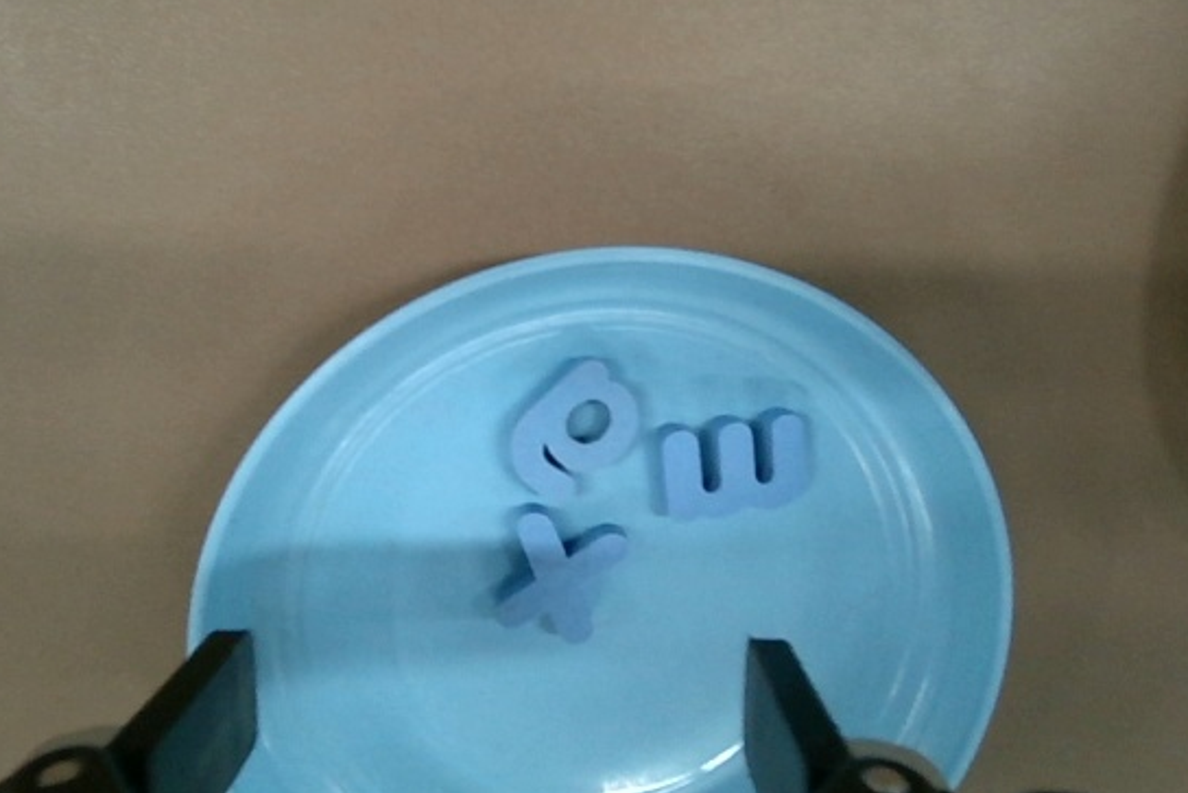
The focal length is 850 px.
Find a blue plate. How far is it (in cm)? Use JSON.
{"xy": [440, 737], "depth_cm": 22.3}
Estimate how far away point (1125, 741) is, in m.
0.25
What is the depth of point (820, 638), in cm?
22.8
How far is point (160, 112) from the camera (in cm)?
18.8
